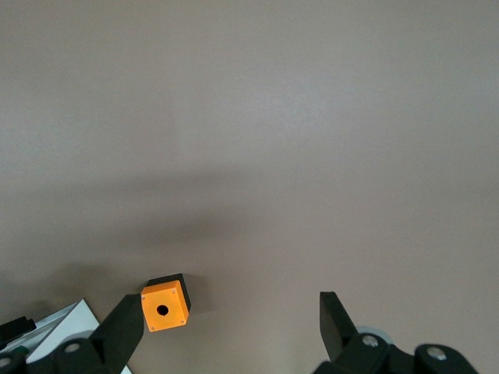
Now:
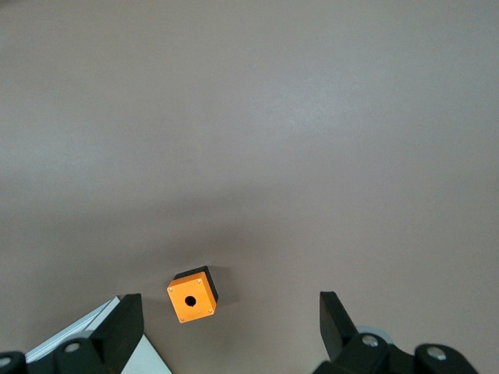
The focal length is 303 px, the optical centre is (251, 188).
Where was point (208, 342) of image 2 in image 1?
[177, 349]
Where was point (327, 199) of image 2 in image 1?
[309, 216]
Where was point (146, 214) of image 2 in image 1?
[122, 216]
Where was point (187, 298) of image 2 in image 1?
[159, 307]
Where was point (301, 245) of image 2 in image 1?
[279, 259]
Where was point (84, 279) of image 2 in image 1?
[48, 279]
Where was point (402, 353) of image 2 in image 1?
on the gripper
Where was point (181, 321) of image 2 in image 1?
[151, 330]
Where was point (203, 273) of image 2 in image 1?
[177, 282]
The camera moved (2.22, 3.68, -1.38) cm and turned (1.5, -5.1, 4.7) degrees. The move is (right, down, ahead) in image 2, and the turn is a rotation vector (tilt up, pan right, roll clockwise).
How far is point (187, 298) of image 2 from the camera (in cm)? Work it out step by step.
Same point in image 1: (159, 307)
Lens distortion: small
With the camera's turn undone = (159, 307) rotated by (-1.5, 5.1, -4.7) degrees = (197, 320)
Disparity in y = 320 - 298 = 22 px
Pixels from centre = 320 - 188 = 132 px
Depth = (focal length * move down - pixels from centre * move ahead) / disparity = (303 * 3.68 - 132 * (-1.38)) / 22 = (1115.04 - (-182.16)) / 22 = 1297.2 / 22 = 59.0 cm
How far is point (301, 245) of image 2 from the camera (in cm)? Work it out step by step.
Same point in image 1: (279, 259)
Lens distortion: small
With the camera's turn undone = (279, 259) rotated by (-1.5, 5.1, -4.7) degrees = (313, 265)
Disparity in y = 265 - 245 = 20 px
Pixels from centre = 265 - 188 = 77 px
Depth = (focal length * move down - pixels from centre * move ahead) / disparity = (303 * 3.68 - 77 * (-1.38)) / 20 = (1115.04 - (-106.26)) / 20 = 1221.3 / 20 = 61.1 cm
